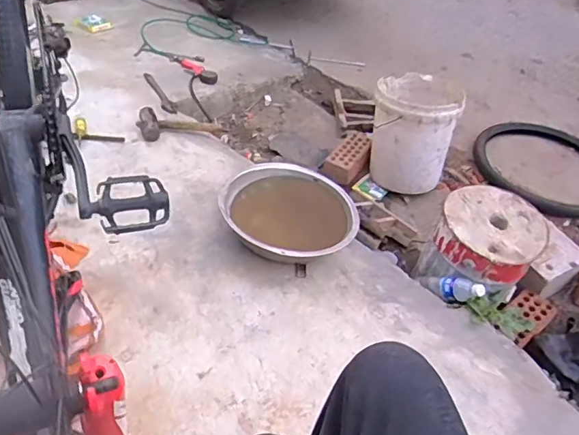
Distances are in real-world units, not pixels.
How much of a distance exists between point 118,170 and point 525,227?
1164 mm

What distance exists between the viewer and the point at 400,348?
58.1 centimetres

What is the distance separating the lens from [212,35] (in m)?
2.471

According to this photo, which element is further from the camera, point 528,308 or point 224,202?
point 528,308

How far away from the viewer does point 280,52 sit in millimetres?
2615

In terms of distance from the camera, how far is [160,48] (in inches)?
86.98

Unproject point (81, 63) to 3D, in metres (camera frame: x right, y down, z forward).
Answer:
(-0.827, -0.615, 2.016)

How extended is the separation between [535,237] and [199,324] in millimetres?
912

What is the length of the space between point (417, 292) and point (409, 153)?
0.604m

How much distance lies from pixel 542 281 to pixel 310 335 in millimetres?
775

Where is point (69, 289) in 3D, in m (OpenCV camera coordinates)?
(-0.486, 0.159, 1.118)

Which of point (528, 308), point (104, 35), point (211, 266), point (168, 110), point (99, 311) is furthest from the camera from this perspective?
point (104, 35)

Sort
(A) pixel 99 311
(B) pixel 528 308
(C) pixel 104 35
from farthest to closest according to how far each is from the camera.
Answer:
(C) pixel 104 35 > (B) pixel 528 308 > (A) pixel 99 311

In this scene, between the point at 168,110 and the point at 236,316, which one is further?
the point at 168,110

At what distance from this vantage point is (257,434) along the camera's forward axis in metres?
0.977

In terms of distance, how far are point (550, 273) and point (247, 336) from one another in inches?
37.31

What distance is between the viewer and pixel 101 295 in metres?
1.163

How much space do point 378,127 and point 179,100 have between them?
755 millimetres

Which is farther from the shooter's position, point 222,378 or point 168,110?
point 168,110

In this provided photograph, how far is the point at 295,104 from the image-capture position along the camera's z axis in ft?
7.531

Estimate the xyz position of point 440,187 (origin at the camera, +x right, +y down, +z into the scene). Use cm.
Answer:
(59.2, -11.9, 198.8)

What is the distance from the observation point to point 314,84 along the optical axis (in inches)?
95.85

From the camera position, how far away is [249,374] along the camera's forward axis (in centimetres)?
107.5
